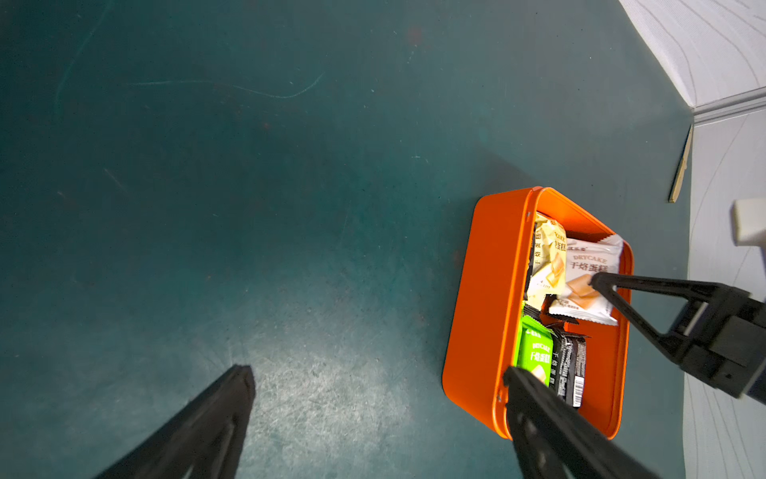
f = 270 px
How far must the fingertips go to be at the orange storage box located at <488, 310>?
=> Around 5.7 in to the orange storage box located at <488, 310>.
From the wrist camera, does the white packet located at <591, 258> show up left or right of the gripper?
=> My answer: right.
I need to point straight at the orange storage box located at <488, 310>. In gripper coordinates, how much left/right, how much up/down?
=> In the gripper's frame, pointing the fingers straight at the orange storage box located at <488, 310> calls for a shift of 3.4 in right and 2.3 in down.
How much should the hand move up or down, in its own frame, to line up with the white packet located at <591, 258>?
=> The up/down move of the end effector in its own frame that lines it up with the white packet located at <591, 258> is 1.9 in down.
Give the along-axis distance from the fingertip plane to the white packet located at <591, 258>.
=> Around 6.1 in forward.
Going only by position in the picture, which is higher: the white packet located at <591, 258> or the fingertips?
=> The white packet located at <591, 258> is higher in the picture.
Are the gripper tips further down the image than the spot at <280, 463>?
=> No.
